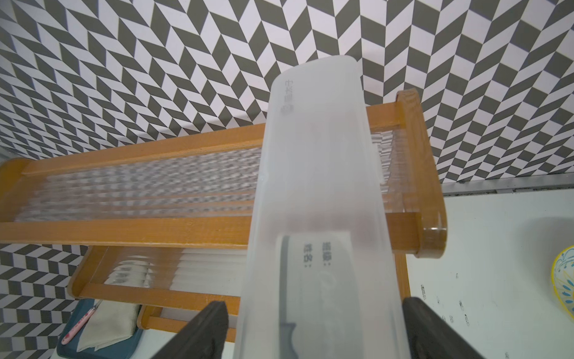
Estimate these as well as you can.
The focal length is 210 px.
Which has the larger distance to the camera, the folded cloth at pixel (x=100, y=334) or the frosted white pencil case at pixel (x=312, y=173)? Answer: the folded cloth
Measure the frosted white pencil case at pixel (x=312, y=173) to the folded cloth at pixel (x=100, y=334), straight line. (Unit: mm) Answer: 593 mm
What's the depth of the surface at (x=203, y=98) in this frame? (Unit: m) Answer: 0.305 m
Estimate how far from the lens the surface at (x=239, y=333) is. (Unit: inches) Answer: 3.3 in
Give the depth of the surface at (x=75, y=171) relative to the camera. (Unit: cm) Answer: 23.5 cm
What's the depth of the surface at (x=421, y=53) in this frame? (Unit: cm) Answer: 22.8 cm
